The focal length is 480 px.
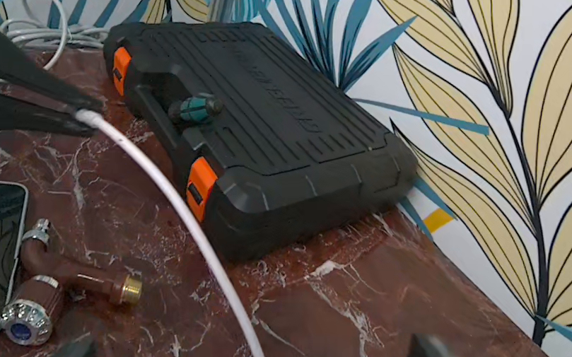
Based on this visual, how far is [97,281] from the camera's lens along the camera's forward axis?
0.401 meters

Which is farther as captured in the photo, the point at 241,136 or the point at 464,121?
the point at 464,121

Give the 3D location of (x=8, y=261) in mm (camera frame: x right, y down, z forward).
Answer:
(-231, 62, 393)

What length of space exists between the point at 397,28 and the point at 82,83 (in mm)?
432

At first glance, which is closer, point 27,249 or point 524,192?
point 27,249

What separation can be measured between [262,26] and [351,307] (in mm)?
455

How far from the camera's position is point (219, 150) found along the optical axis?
0.481 m

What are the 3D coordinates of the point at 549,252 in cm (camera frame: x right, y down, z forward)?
(26.9, 6.5, 53.3)

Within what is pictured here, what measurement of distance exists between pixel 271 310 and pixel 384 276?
5.72 inches

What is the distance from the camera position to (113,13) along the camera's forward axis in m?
0.755

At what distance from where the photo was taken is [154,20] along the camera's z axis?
0.812 metres

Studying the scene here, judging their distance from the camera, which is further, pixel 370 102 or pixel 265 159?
pixel 370 102

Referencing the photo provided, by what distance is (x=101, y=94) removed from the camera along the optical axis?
2.044 ft

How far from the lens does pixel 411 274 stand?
1.827ft

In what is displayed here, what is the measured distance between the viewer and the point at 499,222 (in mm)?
565

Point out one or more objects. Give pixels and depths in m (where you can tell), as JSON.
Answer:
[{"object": "small screwdriver", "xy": [197, 107], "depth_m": 0.490}, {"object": "white charging cable", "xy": [222, 277]}, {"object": "brown pipe fitting", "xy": [71, 283], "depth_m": 0.397}]

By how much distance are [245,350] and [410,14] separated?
413mm

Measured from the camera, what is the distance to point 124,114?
607 mm
